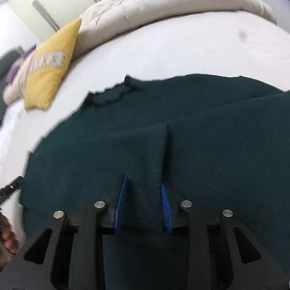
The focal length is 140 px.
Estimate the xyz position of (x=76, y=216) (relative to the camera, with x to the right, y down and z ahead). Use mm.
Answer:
(-40, 42, 67)

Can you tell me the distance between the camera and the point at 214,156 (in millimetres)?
113

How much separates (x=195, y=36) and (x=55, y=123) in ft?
1.281

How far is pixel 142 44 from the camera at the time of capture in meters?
0.296

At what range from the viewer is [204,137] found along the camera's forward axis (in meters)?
0.124

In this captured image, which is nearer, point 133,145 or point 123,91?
point 133,145

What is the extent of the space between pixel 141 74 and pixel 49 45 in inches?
19.53

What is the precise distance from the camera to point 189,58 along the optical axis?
0.645 ft

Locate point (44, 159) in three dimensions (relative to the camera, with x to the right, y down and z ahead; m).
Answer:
(-0.198, 0.029, 0.220)

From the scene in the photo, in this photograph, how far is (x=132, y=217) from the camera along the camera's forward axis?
0.381 ft

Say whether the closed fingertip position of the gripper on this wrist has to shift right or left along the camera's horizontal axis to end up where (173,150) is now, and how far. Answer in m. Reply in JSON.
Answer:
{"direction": "right", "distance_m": 0.029}

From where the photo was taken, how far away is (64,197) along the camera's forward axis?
16.1 cm

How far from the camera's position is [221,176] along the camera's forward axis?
0.103 metres

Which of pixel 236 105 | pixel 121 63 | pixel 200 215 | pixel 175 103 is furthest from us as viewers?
pixel 121 63

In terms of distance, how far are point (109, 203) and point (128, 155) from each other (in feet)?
0.234

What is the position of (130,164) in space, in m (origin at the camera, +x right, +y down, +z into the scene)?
(-0.014, 0.020, 0.140)

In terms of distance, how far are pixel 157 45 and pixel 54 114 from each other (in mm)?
322

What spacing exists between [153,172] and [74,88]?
350mm

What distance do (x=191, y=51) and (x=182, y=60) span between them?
0.118ft

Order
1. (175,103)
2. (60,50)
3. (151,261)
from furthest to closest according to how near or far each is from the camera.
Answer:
(60,50) → (175,103) → (151,261)

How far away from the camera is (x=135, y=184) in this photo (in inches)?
5.05

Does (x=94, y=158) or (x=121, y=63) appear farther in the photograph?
(x=121, y=63)

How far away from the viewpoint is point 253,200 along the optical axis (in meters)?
0.084

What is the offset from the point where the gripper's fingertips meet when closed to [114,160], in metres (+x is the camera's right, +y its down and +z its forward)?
(-0.032, -0.020, 0.021)

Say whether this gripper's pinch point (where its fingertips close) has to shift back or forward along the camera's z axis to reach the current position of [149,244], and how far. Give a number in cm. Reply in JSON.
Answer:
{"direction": "back", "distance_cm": 2.7}

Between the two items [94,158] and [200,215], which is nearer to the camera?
[200,215]

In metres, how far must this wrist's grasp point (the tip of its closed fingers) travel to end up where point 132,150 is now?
0.036
